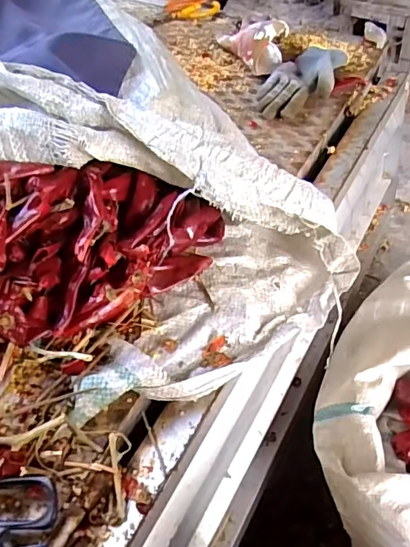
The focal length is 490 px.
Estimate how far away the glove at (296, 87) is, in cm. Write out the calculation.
Edge pixels: (257, 109), (346, 55)
Actual size ≈ 15.1 cm
Size in pixels = √((346 - 257)² + (109 - 55)²) = 104 px
Distance = focal length × actual size / size in pixels = 490 × 15.1 / 104 = 71.1 cm
